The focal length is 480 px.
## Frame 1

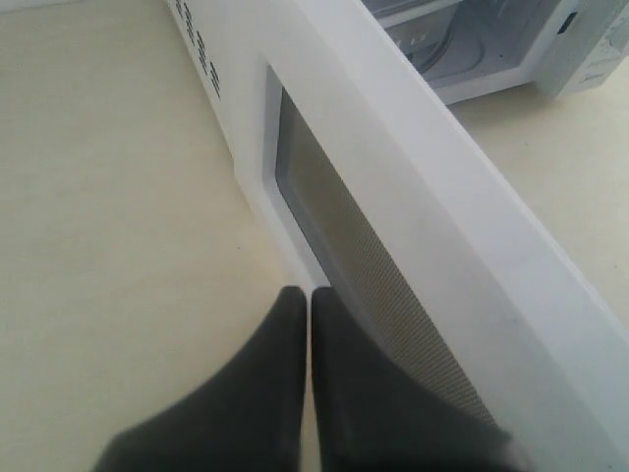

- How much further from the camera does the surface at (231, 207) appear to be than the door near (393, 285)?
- Approximately 20.7 cm
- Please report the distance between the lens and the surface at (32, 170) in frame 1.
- Approximately 44.2 cm
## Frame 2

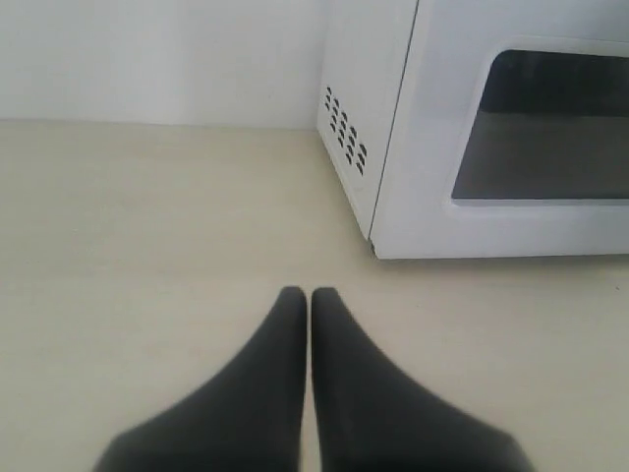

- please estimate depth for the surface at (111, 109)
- Approximately 63.0 cm
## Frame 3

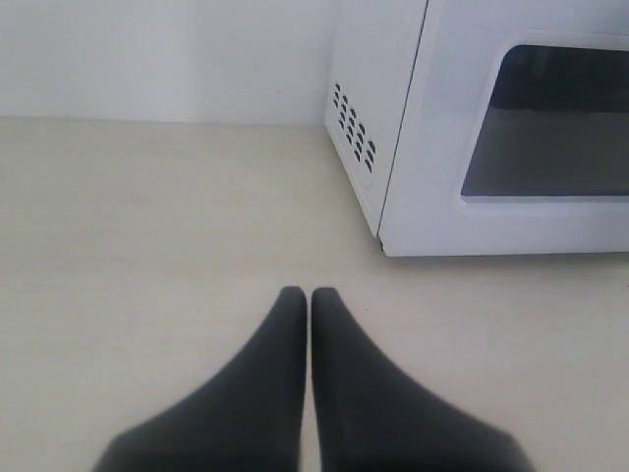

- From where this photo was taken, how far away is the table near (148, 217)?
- Approximately 46.8 cm
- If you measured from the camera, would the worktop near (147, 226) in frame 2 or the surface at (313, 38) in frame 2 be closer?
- The worktop near (147, 226) in frame 2
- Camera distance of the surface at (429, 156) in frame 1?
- Approximately 17.1 cm
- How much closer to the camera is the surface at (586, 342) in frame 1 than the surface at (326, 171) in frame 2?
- 45.2 cm
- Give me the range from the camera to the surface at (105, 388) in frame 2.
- Approximately 31.0 cm
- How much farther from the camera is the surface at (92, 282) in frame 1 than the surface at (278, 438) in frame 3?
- 34.1 cm
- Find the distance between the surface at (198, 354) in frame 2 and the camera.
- Approximately 33.9 cm
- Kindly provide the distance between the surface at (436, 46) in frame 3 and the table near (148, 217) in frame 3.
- Approximately 30.5 cm
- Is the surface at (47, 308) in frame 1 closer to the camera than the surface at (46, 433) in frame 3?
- Nope
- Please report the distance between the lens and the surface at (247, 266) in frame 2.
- Approximately 42.4 cm
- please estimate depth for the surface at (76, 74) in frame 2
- Approximately 59.7 cm
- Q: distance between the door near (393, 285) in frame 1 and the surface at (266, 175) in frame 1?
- Approximately 16.6 cm
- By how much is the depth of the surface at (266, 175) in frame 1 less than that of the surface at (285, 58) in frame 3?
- 25.1 cm
